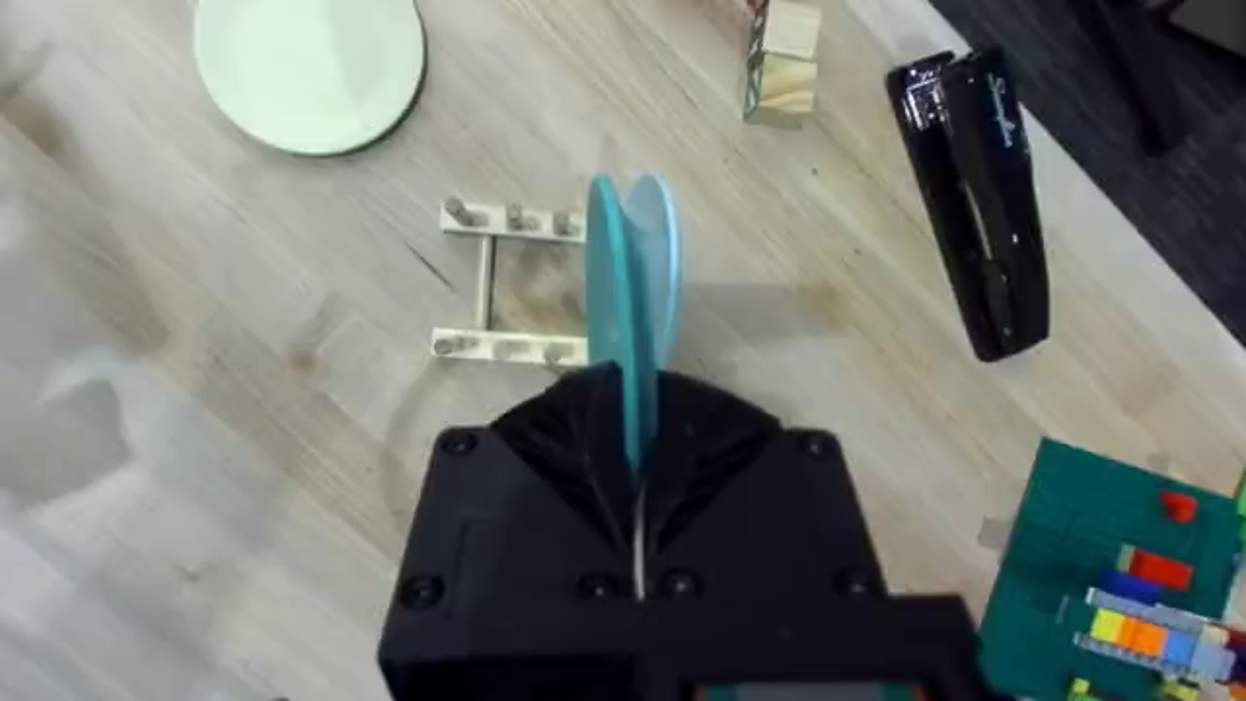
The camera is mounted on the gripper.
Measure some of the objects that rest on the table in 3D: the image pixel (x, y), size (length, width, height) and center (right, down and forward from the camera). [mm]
black stapler: [960, 121]; [177, 35, 61]; [200, -81, 396] mm
wooden block: [779, 88]; [33, 32, 30]; [85, -143, 395] mm

